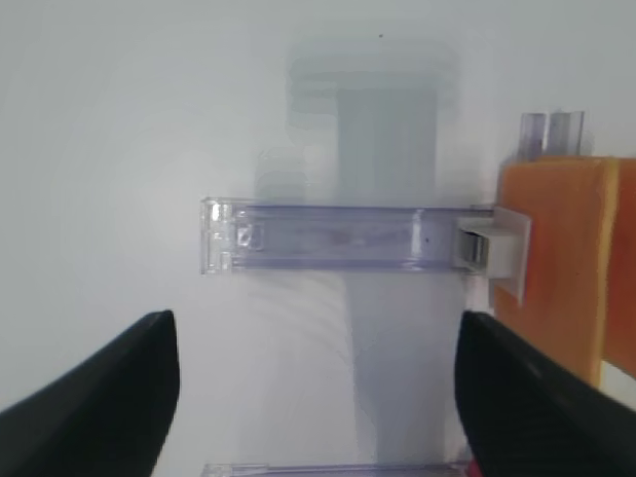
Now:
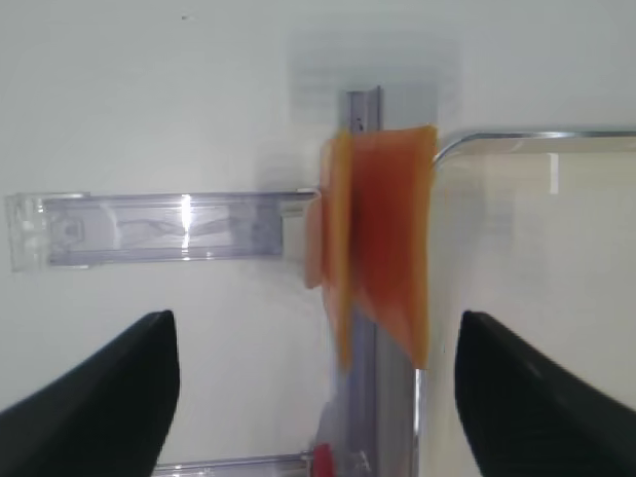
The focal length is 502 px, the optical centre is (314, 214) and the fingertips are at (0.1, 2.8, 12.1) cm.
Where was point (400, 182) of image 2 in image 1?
out of view
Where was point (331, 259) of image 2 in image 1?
[575, 282]
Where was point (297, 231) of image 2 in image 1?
[507, 250]
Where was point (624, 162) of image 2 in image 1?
out of view
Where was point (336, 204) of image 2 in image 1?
[607, 226]
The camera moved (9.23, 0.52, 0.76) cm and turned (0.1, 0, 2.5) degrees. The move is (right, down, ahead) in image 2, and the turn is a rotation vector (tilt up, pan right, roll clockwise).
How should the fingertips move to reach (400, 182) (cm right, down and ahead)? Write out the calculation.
Same point in image 1: out of view, so can't triangulate
Estimated depth ≈ 18.2 cm
Right of the camera = (x - centre x) · depth / focal length = (400 - 314) · 18.2 / 502 = 3.1 cm
Down from the camera = (y - centre y) · depth / focal length = (182 - 214) · 18.2 / 502 = -1.2 cm
Offset = (right, down, depth) - fingertips = (3.1, -1.2, 18.2) - (0.1, 2.8, 12.1) = (3.0, -4.0, 6.1) cm
Between the fingers? no
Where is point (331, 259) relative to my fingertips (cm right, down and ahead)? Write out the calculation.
Same point in image 1: (575, 282)
Lens distortion: small
Without the rotation = (575, 282) rotated by (-0.1, 0, -2.5) degrees = (578, 271)
Disparity in x = 578 - 331 = 247 px
Pixels from centre = 578 - 314 = 264 px
Depth = (focal length · move right - pixels from centre · move ahead) / disparity = (502 · 9.23 - 264 · 0.76) / 247 = (4633.46 - 200.64) / 247 = 4432.82 / 247 = 17.9 cm
Right of the camera = (x - centre x) · depth / focal length = (331 - 314) · 17.9 / 502 = 0.6 cm
Down from the camera = (y - centre y) · depth / focal length = (259 - 214) · 17.9 / 502 = 1.6 cm
Offset = (right, down, depth) - fingertips = (0.6, 1.6, 17.9) - (0.1, 2.8, 12.1) = (0.5, -1.2, 5.8) cm
Between the fingers? no
